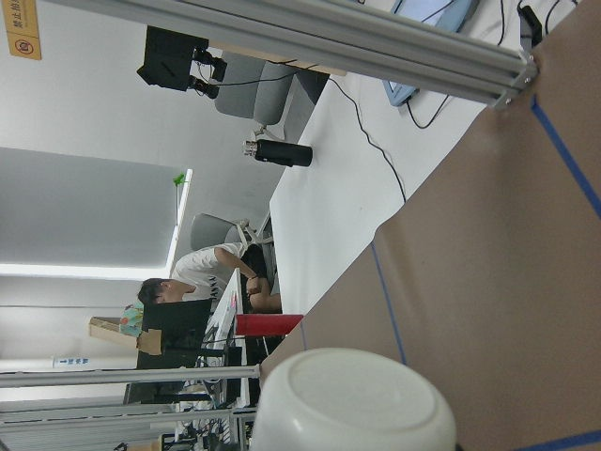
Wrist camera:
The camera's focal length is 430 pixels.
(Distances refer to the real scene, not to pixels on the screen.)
| Euclidean the spot at 348,236–the spot at 182,368 | 66.5 cm. |
| Euclidean the spot at 560,435–the spot at 354,322 | 46.2 cm. |
| Euclidean the spot at 495,163–the spot at 463,427 | 36.0 cm. |
